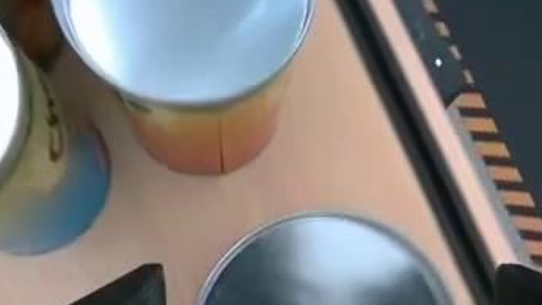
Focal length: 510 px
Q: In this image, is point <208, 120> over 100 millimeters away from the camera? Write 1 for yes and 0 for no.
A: 1
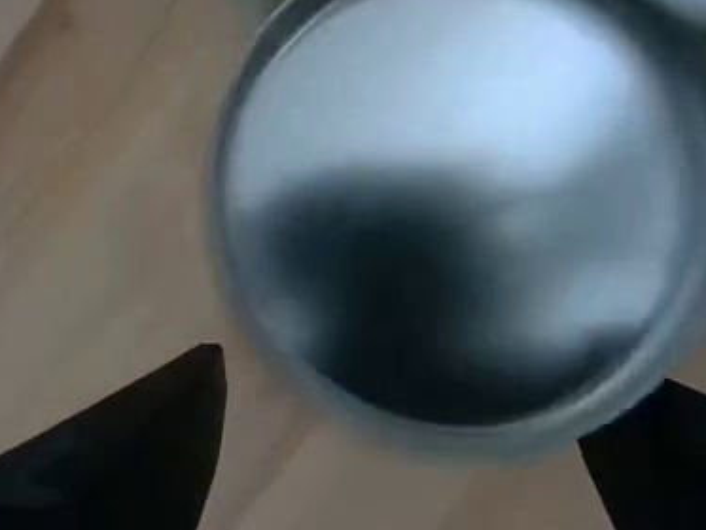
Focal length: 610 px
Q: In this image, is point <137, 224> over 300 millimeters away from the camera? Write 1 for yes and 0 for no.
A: 0
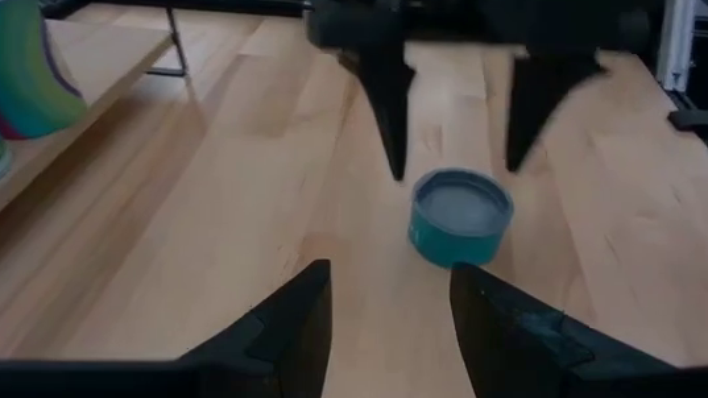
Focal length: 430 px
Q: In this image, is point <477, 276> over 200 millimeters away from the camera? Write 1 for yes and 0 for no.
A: 0
